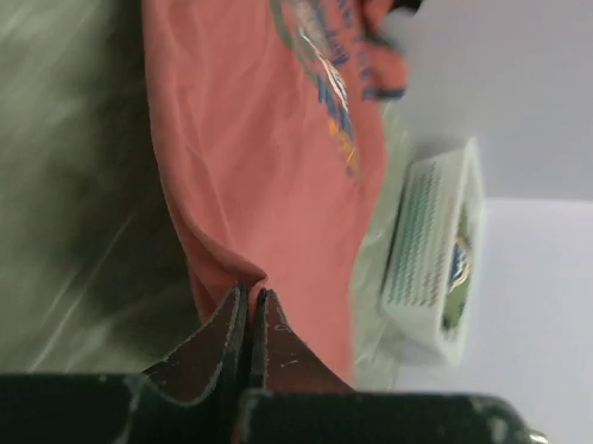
In this photo, does point (48,327) lie less than 50 centimetres from the point the shot was taken from?
Answer: yes
please estimate depth for point (89,185)
In cm, please.
Answer: 27
Give me the difference in range between point (294,10) and point (439,431), the first being farther. In cm, please.
Answer: 38
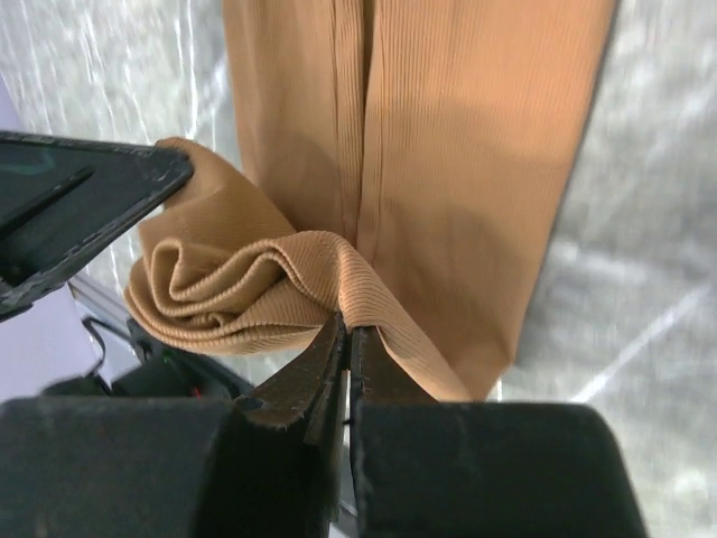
In this photo, does point (626,157) lie less than 30 centimetres from the point the shot was taken from?
Answer: yes
please estimate depth for point (235,203)
In cm, please.
Answer: 18
Give me the difference in range between point (307,189) and point (250,327), the first being farther. In cm, please.
Answer: 7
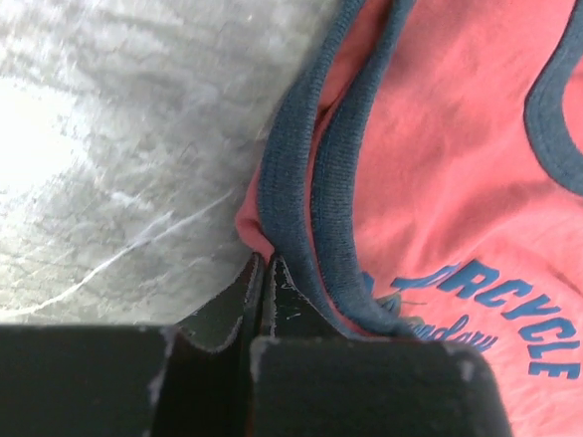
In this photo, does point (25,341) lie less than 1.4 centimetres from the point the shot was taken from?
Answer: no
please estimate depth for point (245,167)
In cm, please.
Answer: 14
Give me the difference in range between point (361,293) and point (237,5), the first being farther. In cm, please.
Answer: 5
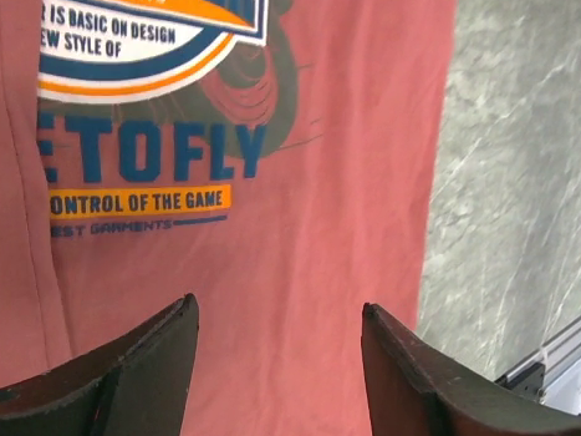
In this photo, does point (426,113) lie less than 77 centimetres from the point the shot was taken from?
Answer: yes
please estimate depth for point (516,411)
In cm, please.
Answer: 7
Give me the difference in range between point (352,57) and point (193,177), the first being farther. In cm, please.
Answer: 5
